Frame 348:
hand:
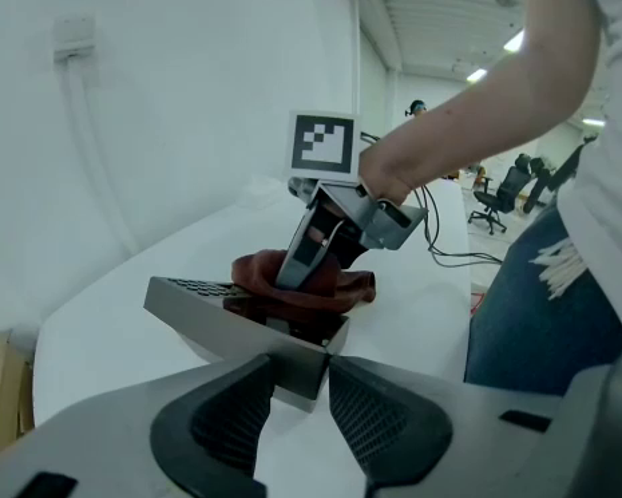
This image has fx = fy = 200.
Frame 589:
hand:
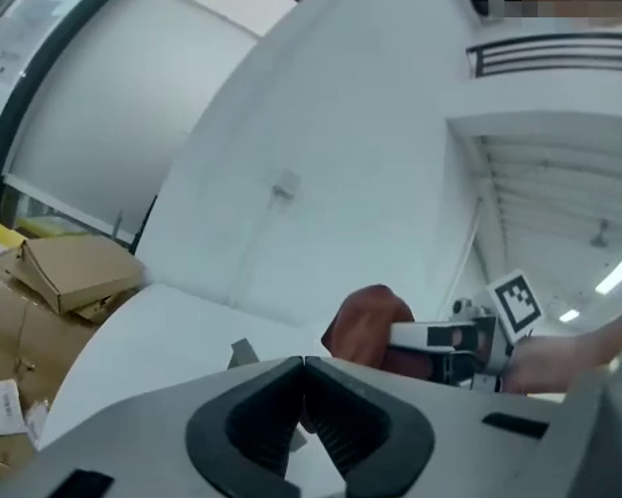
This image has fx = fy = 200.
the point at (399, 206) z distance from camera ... 108.5 centimeters
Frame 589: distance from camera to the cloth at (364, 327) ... 21.3 centimeters
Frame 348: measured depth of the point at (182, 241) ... 41.0 centimeters
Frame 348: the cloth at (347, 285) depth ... 24.5 centimeters
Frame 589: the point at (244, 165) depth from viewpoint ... 62.6 centimeters
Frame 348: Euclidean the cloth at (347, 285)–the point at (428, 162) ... 16.2 centimeters
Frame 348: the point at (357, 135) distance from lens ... 16.2 centimeters
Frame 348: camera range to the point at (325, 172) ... 16.6 centimeters
